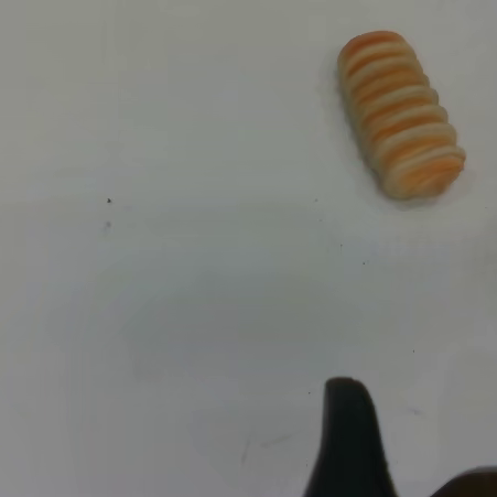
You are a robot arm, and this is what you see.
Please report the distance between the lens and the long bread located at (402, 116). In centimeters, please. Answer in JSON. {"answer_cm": 49.1}
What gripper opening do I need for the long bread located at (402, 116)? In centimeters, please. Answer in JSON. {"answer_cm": 6.6}
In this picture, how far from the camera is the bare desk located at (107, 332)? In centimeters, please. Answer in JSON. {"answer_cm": 46.0}
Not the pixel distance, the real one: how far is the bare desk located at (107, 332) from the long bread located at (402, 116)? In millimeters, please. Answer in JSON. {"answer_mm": 261}
